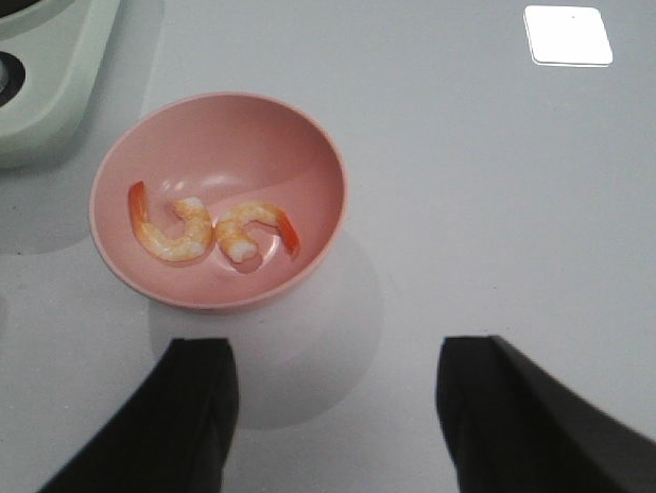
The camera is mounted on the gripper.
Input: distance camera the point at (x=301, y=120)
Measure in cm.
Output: 30.0 centimeters
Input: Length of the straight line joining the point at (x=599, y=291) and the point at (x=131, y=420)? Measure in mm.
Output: 304 millimeters
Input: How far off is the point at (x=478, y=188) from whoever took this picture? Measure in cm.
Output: 35.0 centimeters
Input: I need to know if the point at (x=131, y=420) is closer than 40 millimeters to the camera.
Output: no
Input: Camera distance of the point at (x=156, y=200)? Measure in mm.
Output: 312 millimeters
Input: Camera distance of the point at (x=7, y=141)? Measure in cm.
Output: 29.5 centimeters
